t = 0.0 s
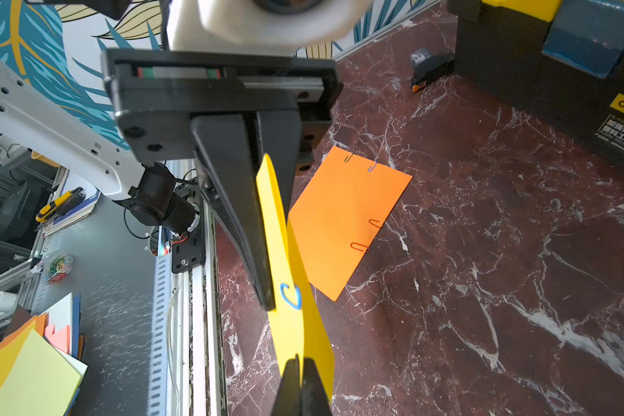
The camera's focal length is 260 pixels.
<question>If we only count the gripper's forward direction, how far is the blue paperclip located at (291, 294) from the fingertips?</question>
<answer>14 millimetres</answer>
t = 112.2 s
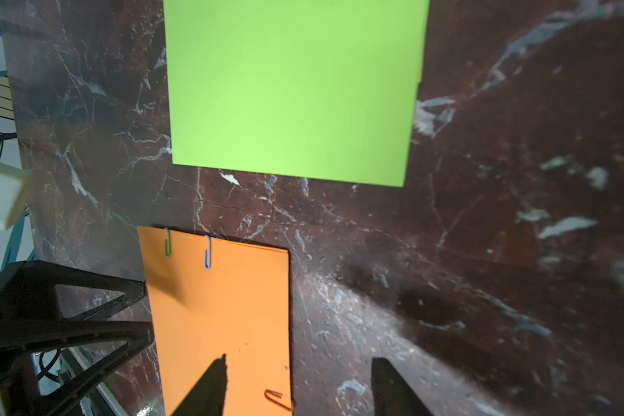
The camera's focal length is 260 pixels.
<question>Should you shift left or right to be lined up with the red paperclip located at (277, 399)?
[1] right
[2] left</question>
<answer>[2] left</answer>
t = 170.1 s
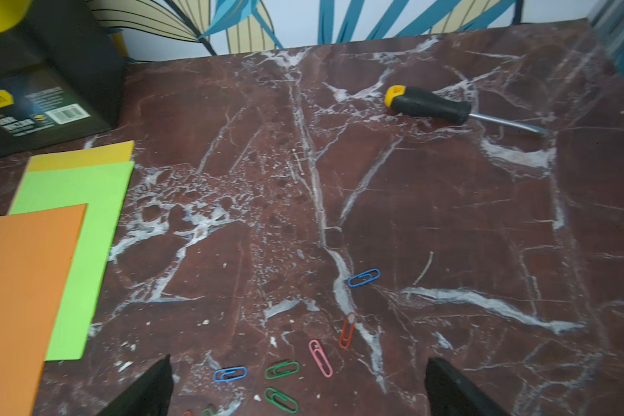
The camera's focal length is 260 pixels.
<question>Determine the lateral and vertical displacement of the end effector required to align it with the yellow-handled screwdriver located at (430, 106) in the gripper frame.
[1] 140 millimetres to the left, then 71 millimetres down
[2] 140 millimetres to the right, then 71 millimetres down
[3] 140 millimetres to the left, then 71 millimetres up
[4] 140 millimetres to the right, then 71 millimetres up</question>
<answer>[4] 140 millimetres to the right, then 71 millimetres up</answer>
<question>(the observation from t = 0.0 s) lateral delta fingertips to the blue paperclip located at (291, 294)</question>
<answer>3 millimetres to the left</answer>
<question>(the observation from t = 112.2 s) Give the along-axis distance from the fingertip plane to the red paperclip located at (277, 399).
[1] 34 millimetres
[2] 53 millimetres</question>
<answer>[1] 34 millimetres</answer>
